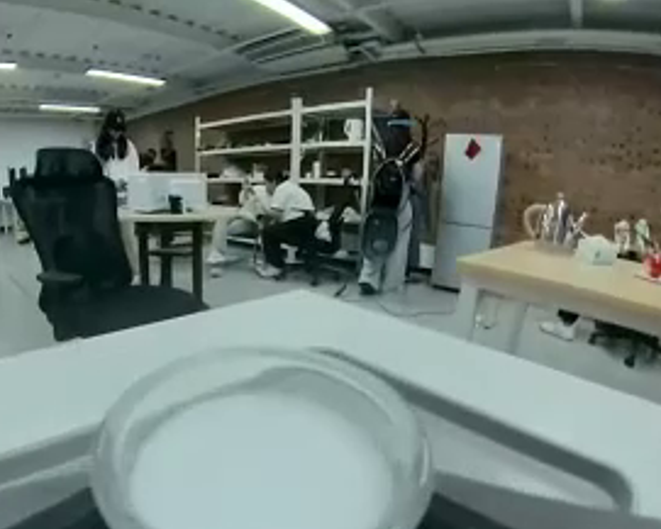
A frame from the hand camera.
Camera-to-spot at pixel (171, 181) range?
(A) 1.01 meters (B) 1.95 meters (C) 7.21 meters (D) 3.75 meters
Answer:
B
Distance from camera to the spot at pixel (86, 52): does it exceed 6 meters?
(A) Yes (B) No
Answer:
B
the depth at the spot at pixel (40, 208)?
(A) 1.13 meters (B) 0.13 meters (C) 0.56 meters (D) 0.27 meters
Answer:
A
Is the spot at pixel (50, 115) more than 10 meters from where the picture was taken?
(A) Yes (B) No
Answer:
B
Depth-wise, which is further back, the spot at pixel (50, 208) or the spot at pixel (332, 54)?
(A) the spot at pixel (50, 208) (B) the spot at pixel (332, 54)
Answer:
B
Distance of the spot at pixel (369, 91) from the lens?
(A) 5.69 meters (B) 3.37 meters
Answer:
B
